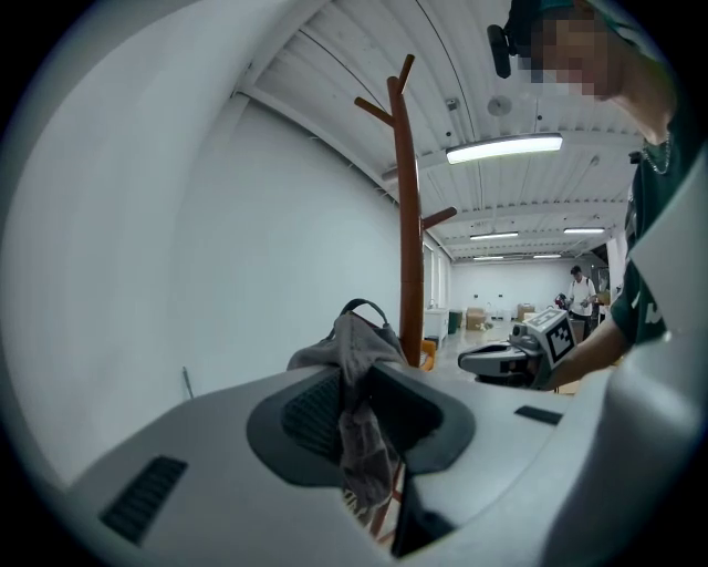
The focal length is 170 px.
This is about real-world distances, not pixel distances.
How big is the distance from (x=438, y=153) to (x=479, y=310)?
13.849 ft

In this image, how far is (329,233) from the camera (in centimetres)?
147.5

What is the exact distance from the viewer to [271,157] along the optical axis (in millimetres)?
988

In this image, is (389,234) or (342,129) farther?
(389,234)

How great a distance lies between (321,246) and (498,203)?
3.162 meters

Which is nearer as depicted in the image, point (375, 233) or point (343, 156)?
point (343, 156)

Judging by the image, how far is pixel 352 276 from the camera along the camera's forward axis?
1726mm

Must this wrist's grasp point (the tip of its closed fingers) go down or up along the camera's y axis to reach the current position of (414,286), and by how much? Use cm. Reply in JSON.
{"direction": "up", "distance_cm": 5.1}

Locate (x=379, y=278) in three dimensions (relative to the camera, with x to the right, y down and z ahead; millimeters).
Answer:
(316, -74, 2140)

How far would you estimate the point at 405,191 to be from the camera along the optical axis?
228 millimetres

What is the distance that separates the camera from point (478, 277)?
4.455m

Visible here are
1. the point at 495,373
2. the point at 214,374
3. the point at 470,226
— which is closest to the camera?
the point at 495,373

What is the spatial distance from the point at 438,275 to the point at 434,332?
69.66 inches

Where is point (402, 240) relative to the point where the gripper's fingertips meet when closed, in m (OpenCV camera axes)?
(0.058, -0.115, 0.119)

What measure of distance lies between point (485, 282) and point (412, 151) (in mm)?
5624

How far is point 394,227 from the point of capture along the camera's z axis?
2.480 metres

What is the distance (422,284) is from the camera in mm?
222

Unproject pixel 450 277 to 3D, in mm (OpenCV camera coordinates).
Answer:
(3054, -220, 4932)

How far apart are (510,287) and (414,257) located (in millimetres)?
5842

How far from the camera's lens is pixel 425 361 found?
1.832 m

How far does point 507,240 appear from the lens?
11.652ft

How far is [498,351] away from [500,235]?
3.769 meters

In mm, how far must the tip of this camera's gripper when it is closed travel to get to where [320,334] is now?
1390

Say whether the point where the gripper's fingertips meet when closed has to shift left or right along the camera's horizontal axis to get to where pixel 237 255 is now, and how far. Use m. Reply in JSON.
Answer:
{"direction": "left", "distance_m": 0.730}

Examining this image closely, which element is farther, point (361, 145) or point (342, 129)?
point (361, 145)

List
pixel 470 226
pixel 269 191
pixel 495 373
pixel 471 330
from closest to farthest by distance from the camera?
pixel 495 373, pixel 269 191, pixel 470 226, pixel 471 330

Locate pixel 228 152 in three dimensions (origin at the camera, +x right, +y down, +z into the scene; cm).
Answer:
(-81.1, -84.3, 74.0)
